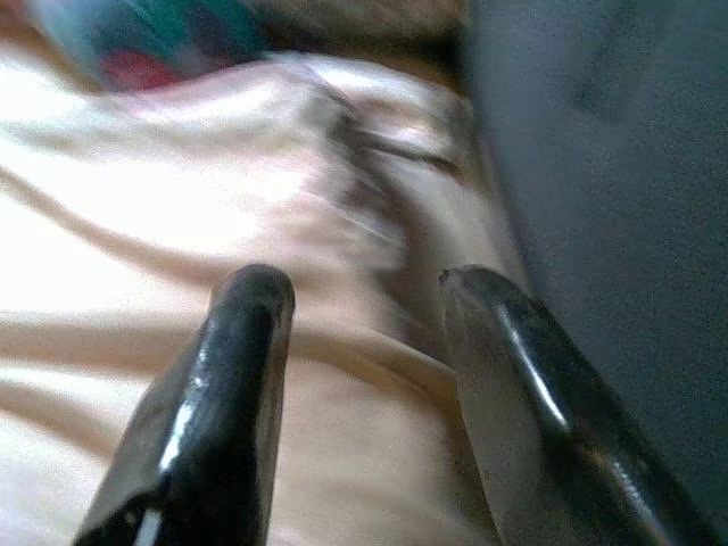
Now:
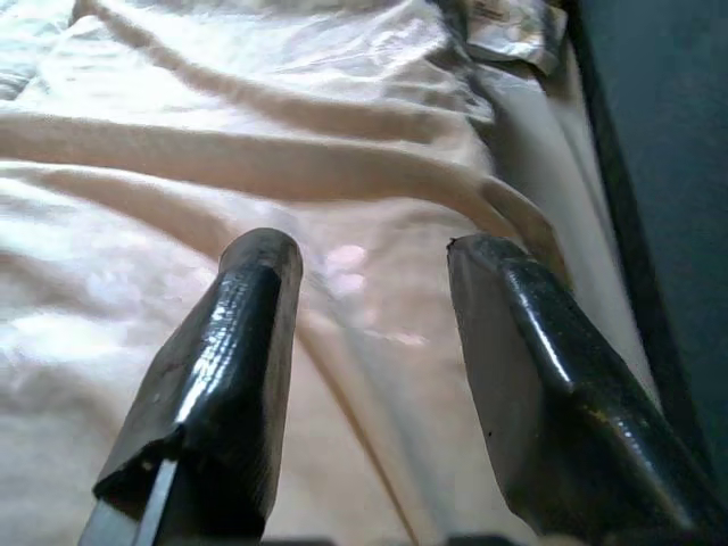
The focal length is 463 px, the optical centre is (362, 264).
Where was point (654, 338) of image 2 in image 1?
hidden
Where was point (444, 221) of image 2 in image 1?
[352, 394]
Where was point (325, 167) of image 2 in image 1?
hidden
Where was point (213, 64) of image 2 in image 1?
[123, 225]
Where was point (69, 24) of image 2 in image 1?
out of view
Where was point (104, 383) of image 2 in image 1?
out of view
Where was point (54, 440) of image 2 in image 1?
out of view
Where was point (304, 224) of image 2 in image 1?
hidden
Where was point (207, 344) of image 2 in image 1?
on the gripper
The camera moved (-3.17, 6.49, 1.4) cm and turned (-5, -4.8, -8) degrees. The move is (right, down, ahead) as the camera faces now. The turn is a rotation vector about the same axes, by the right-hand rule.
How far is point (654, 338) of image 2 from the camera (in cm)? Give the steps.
Same point in image 1: hidden, so can't triangulate
Depth ~ 32.7 cm
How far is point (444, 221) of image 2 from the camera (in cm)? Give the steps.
Same point in image 1: (352, 394)
Lens distortion: small
Without the rotation = (352, 394) rotated by (5, 4.8, 8) degrees = (376, 352)
Disparity in y = 352 - 221 = 131 px
Pixels from centre = 352 - 264 = 88 px
Depth = (focal length * move down - pixels from centre * move ahead) / disparity = (463 * 6.49 - 88 * 1.4) / 131 = (3004.87 - 123.2) / 131 = 2881.67 / 131 = 22.0 cm
